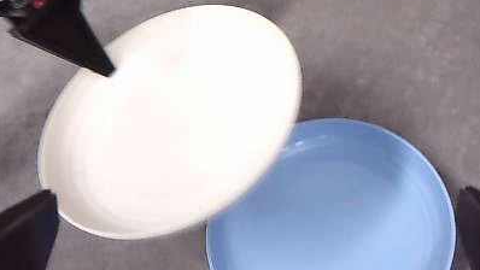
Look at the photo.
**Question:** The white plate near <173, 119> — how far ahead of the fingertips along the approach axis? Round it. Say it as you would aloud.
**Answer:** Twenty-seven centimetres

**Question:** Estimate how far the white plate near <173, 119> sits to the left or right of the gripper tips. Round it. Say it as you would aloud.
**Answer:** Left: six centimetres

